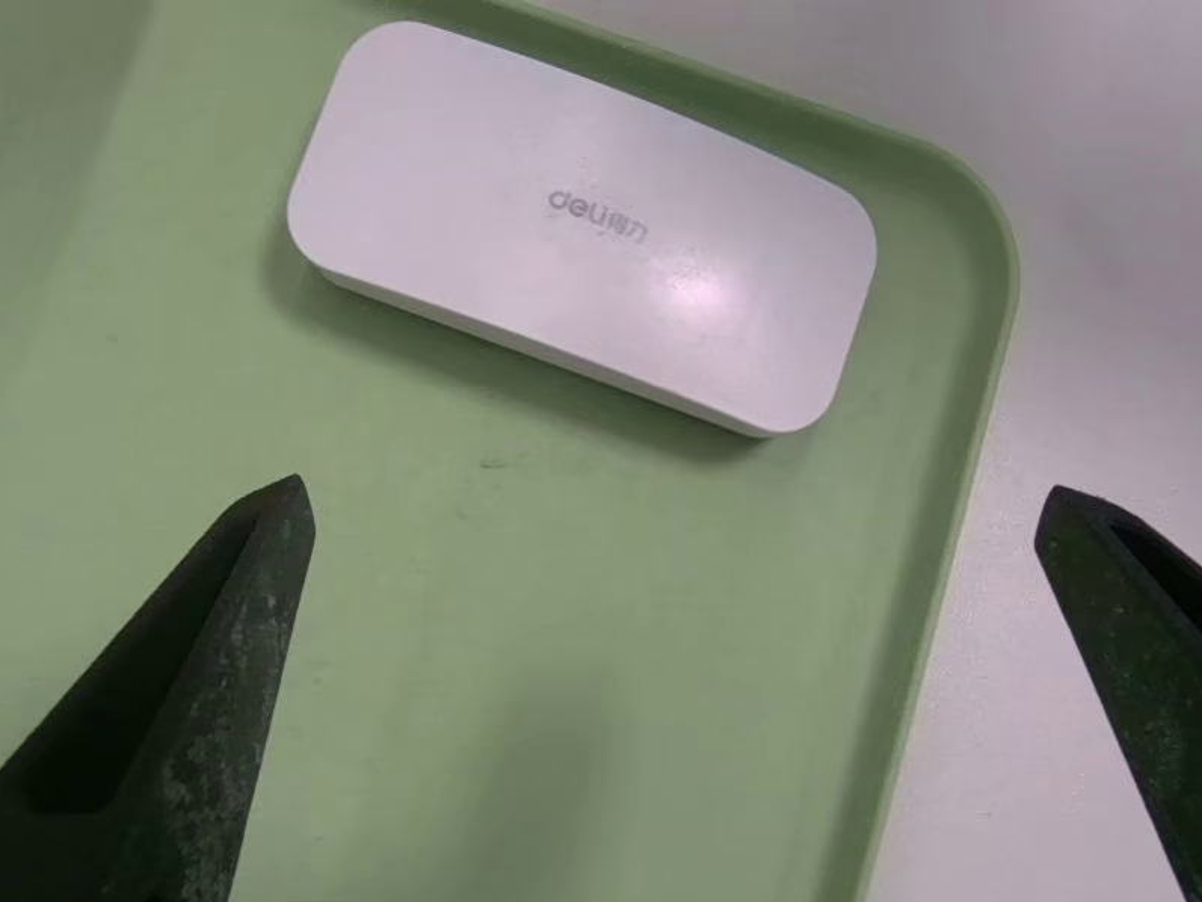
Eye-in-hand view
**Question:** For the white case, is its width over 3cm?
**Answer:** Yes

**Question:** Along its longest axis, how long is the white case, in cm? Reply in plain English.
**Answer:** Roughly 13.1cm at its longest.

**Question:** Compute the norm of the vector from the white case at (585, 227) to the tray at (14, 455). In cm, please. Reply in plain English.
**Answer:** 14.5cm or so.

